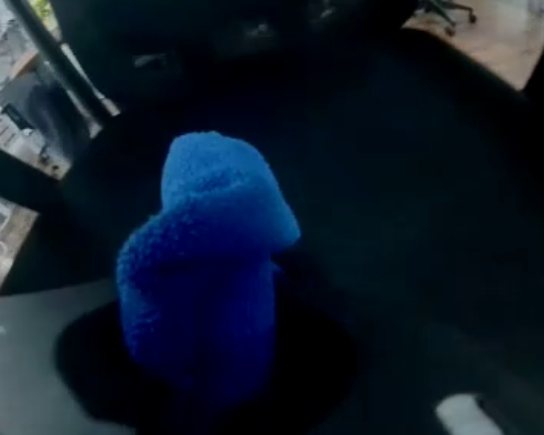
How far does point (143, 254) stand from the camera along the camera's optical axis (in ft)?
0.187

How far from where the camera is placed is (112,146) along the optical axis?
25.4 cm

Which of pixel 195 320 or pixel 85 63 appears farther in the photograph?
pixel 85 63

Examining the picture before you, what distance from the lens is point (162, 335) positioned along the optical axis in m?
0.062

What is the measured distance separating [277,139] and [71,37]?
308mm

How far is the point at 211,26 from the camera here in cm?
20.3

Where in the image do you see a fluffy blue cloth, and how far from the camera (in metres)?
(208, 268), 0.064 metres

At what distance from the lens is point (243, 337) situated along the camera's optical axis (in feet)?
0.230

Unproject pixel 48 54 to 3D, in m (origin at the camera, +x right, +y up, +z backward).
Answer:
(-0.448, 0.310, -0.251)

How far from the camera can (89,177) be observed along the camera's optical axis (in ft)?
0.758

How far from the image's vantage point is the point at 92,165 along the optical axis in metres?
0.242

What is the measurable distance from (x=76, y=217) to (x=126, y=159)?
3.63 inches

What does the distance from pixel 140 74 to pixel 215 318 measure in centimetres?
32.5

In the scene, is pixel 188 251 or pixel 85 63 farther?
pixel 85 63

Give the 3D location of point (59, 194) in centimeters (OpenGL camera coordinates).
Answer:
(-27.5, 1.3, -22.7)

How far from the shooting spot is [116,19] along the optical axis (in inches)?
6.51

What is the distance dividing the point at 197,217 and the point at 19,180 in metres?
0.317
